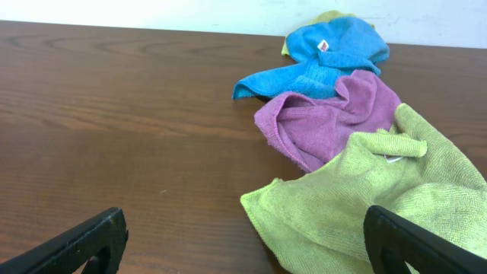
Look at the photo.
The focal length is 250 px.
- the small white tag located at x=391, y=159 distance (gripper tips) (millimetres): 229
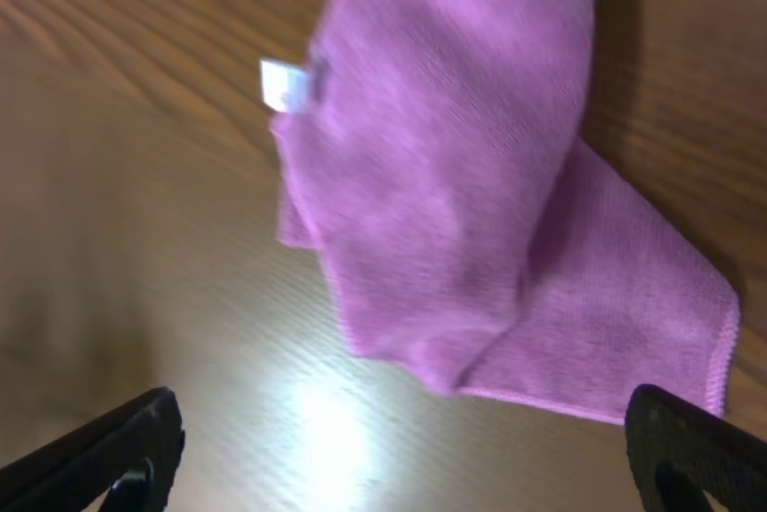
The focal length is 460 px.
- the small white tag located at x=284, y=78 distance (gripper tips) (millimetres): 201
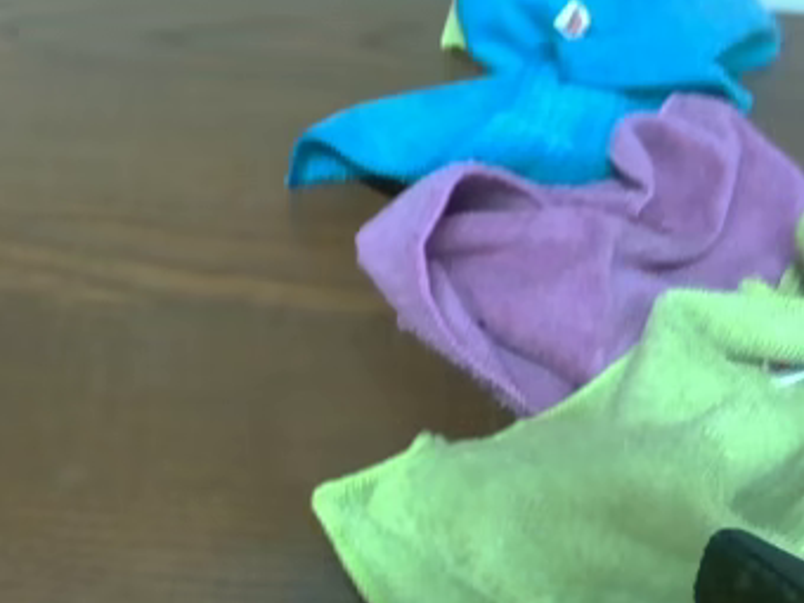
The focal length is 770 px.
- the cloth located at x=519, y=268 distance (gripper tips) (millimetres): 215
